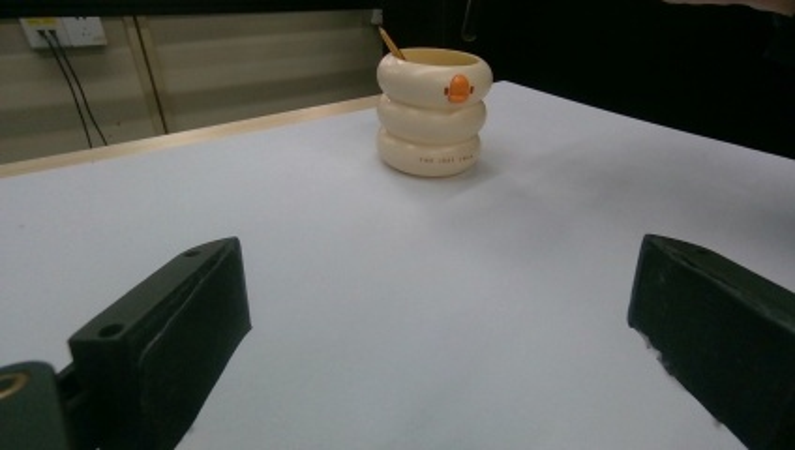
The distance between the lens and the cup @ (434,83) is 12.9 inches.
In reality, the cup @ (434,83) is 3.8 inches wide.
